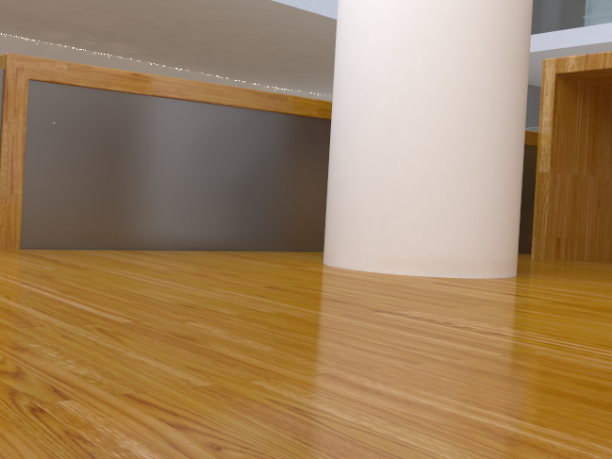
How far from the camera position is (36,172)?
1.82 metres

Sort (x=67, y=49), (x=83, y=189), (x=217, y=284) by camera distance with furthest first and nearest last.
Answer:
(x=67, y=49), (x=83, y=189), (x=217, y=284)

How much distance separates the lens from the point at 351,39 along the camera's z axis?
1741mm

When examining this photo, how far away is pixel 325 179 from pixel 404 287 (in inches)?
35.9

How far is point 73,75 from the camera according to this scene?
1.84m

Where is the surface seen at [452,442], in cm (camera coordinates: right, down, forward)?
(9, 13, 50)

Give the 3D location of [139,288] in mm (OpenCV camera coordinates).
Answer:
(-235, 84, 1191)

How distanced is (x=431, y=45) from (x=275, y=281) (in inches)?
23.2

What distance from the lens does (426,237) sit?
1.65m

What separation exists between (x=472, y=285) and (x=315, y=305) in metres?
0.51

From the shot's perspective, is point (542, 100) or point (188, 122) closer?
point (188, 122)

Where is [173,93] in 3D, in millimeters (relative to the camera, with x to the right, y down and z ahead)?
(-312, -322, 1987)

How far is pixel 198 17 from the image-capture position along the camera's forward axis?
10.7m

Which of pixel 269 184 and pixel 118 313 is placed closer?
pixel 118 313

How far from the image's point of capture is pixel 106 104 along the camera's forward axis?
1901mm

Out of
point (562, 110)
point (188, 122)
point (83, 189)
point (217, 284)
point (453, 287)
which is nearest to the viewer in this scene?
point (217, 284)

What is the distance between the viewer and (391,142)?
5.47 ft

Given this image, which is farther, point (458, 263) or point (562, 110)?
point (562, 110)

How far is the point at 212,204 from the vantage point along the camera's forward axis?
2078 mm

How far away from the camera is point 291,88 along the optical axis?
15.1 metres

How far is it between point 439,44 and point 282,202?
713 mm

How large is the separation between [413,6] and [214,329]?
1.00 meters

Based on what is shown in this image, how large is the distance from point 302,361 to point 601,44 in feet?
32.1
